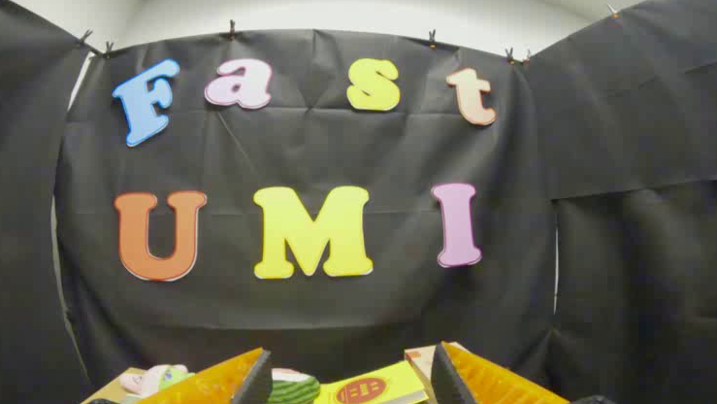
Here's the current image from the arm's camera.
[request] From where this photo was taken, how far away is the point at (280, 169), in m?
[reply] Around 0.953 metres.
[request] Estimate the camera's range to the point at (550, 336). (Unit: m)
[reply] Around 0.955 metres.
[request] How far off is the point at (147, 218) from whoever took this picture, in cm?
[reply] Depth: 84.2 centimetres.
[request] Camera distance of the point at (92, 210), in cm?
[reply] About 79.3 centimetres.
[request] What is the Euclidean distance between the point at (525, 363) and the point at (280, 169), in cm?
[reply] Approximately 123.4 centimetres.
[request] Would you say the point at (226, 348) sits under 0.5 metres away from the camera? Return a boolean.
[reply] false
